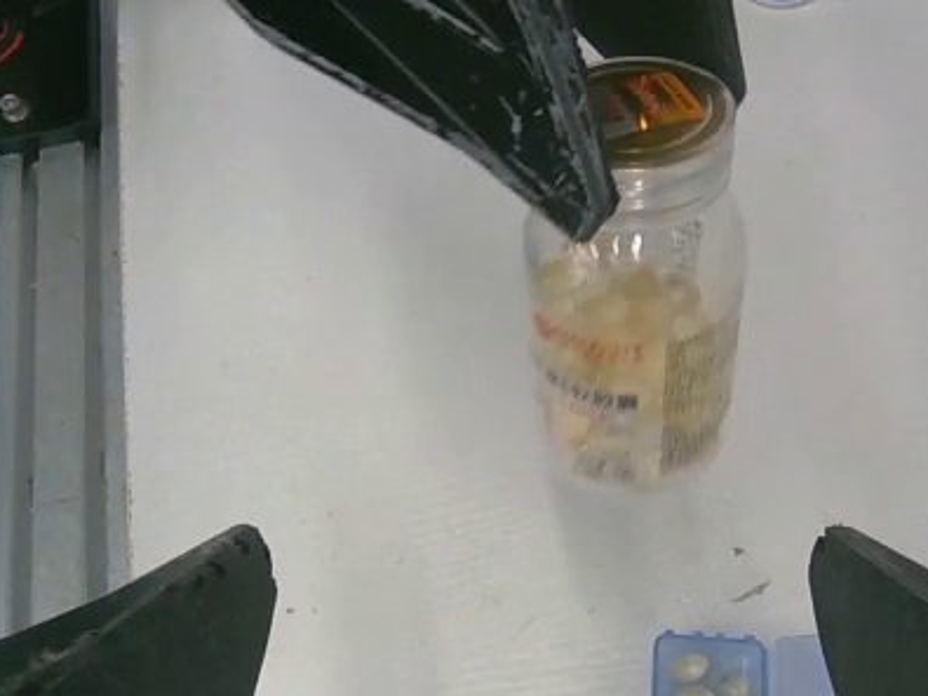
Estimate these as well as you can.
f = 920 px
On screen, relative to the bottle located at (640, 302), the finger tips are lower.
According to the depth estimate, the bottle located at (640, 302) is 185 millimetres from the camera.
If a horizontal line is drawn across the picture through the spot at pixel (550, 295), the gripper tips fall below it.
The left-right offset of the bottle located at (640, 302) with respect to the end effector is 19 millimetres to the right.
